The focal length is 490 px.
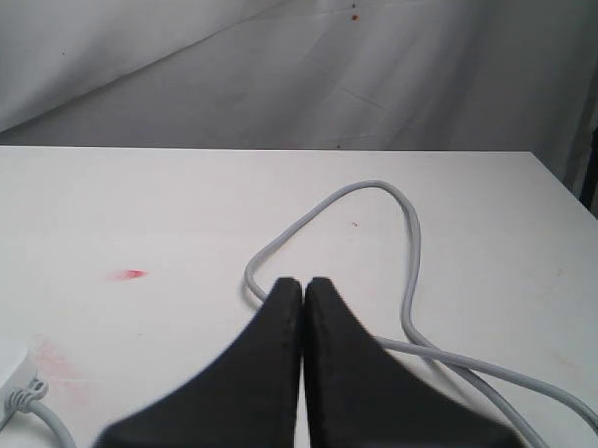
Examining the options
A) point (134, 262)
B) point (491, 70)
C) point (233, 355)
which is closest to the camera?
point (233, 355)

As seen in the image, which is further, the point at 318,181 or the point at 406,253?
the point at 318,181

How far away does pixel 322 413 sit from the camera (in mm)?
71

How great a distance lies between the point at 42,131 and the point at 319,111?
21.00 inches

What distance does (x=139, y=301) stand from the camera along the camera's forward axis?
0.411 metres

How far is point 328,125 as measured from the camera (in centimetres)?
95.9

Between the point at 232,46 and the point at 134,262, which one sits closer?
the point at 134,262

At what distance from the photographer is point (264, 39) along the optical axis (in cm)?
86.8

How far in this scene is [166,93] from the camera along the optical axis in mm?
908

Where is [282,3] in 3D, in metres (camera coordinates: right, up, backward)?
(-0.029, 0.385, -0.841)

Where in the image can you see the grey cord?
(414, 242)

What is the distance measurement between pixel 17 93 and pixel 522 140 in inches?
38.40

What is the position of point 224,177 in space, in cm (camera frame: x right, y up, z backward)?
(-9.2, 5.8, -60.4)

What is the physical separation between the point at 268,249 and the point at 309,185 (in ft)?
0.491

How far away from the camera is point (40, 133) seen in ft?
3.080

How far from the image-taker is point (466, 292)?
1.420 ft

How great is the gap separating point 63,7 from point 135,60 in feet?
0.452

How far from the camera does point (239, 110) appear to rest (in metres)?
0.933
